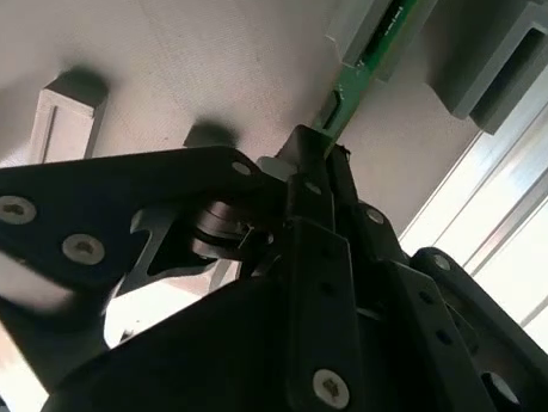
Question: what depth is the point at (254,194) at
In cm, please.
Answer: 12 centimetres

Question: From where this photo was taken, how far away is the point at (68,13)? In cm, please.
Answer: 14 centimetres

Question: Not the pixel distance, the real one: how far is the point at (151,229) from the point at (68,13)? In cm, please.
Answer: 9 centimetres

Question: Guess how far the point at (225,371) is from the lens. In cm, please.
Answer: 7 centimetres

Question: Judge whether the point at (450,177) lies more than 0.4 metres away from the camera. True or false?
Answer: false

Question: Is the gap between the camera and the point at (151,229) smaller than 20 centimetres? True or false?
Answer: true

